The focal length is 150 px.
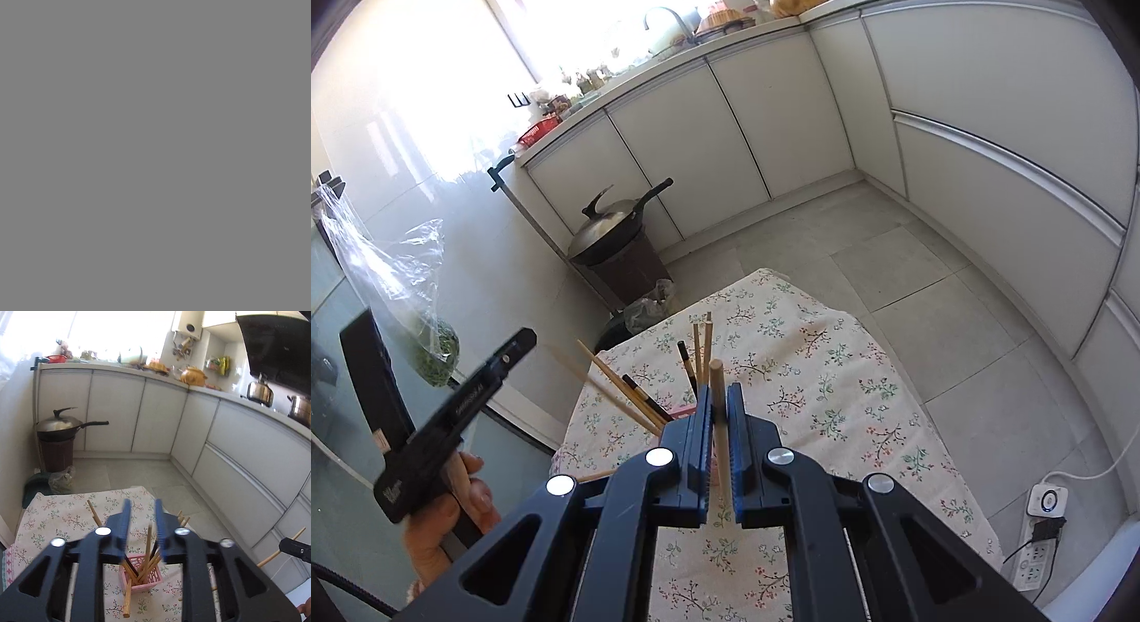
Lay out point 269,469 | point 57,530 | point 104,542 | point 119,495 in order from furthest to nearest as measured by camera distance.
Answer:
point 269,469 > point 119,495 > point 57,530 > point 104,542

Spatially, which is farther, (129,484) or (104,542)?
(129,484)

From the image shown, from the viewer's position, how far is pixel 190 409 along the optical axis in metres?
1.169

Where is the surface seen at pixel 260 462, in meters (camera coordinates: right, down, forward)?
(0.561, -0.019, 0.644)

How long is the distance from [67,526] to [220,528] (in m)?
0.897

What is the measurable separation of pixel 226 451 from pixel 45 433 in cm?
108.5

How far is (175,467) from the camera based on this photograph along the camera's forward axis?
1.440 m

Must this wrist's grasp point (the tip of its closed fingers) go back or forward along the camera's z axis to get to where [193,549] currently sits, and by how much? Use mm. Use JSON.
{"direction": "back", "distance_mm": 66}

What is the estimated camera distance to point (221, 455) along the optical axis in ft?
2.945

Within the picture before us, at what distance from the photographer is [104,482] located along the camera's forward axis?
100.2cm

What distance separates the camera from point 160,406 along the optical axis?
1161 mm

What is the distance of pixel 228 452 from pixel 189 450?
401 millimetres

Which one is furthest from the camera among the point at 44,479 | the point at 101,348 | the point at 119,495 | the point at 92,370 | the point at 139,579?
the point at 101,348

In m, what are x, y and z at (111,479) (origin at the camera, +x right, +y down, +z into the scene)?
(-0.322, 0.094, 1.053)

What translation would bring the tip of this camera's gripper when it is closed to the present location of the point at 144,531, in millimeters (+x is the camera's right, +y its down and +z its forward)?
(-20, 168, 300)

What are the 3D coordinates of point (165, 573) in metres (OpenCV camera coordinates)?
(0.032, 0.290, 0.324)

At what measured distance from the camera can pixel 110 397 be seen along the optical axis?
965 mm

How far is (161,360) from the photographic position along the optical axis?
1388 mm

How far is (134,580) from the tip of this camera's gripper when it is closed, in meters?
0.235

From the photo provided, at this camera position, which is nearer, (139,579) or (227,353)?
(139,579)

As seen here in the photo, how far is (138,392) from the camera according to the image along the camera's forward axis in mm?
1026

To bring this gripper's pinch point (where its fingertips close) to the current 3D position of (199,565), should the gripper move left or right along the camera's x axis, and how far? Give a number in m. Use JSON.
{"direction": "right", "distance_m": 0.031}

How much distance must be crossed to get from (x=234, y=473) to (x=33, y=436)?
53.43 inches

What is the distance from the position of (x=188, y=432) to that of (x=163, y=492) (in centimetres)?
54.4

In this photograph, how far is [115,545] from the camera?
0.072 meters

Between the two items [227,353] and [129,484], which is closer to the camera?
[129,484]

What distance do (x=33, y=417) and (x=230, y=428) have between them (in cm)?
112.8
